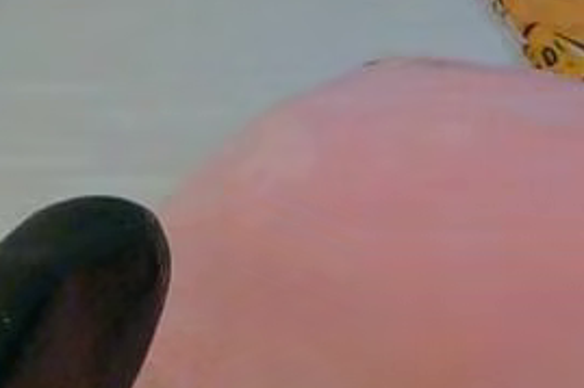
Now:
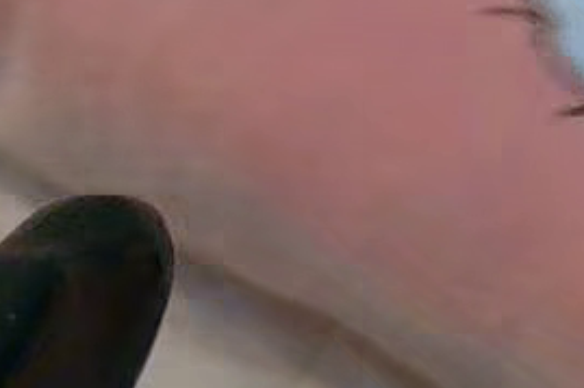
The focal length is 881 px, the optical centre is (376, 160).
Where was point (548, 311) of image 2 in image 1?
out of view
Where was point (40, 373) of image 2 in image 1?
on the gripper
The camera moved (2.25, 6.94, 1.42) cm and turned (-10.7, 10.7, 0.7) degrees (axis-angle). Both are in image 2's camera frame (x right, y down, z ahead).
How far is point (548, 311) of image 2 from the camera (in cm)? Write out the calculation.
In image 1: out of view, so can't triangulate
Depth by eye: about 21.0 cm
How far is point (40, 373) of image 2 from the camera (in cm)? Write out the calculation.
In image 1: it moves with the camera, so can't triangulate
Depth by eye: about 6.8 cm
